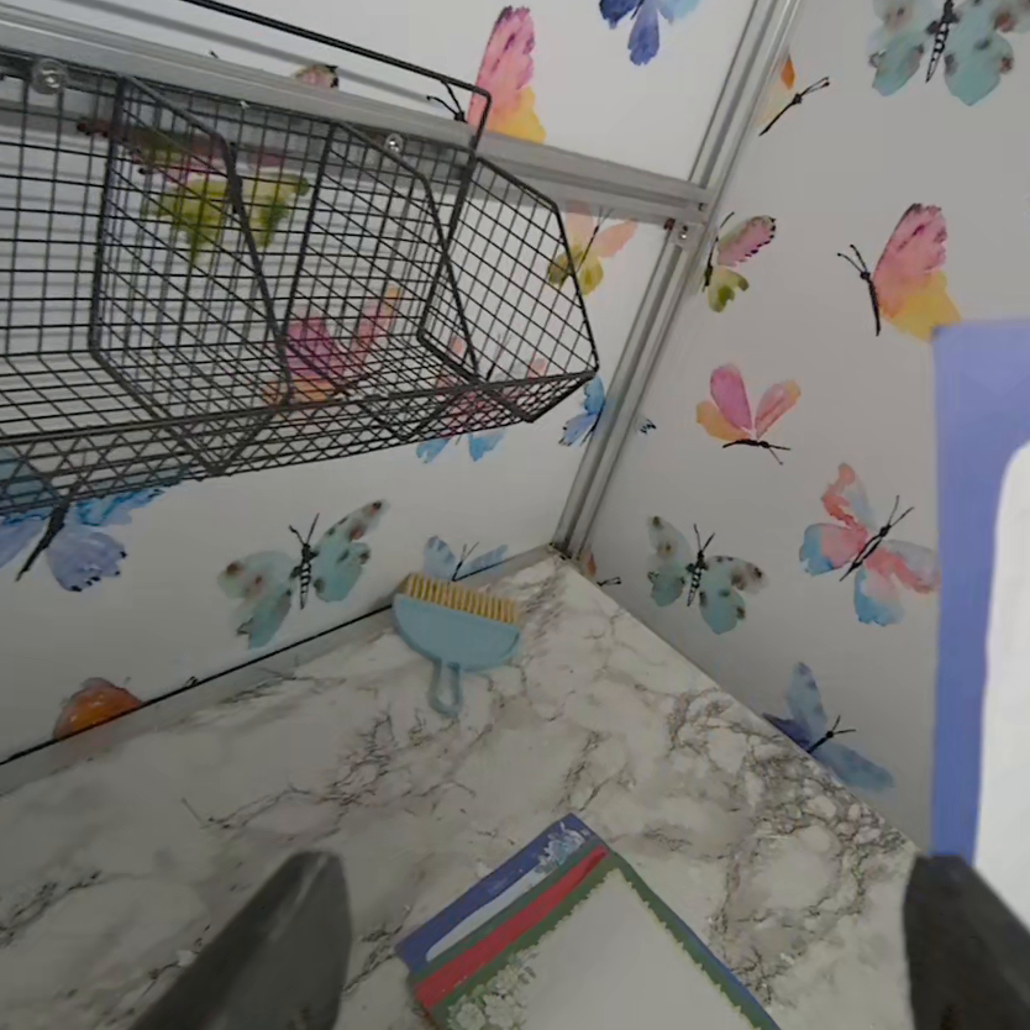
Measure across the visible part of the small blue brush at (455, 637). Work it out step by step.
True size: about 10.8 cm
Edge pixels: (402, 587), (489, 669)
Size in the image = sqrt((489 - 402)^2 + (669 - 587)^2) = 120 px
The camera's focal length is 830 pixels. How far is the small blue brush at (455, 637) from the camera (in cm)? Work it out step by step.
Depth = focal length * true size / size in the image = 830 * 10.8 / 120 = 74.7 cm
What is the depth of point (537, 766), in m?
0.659
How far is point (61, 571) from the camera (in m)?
0.466
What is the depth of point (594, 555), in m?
1.002
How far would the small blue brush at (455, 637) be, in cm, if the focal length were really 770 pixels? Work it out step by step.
Depth = focal length * true size / size in the image = 770 * 10.8 / 120 = 69.3 cm
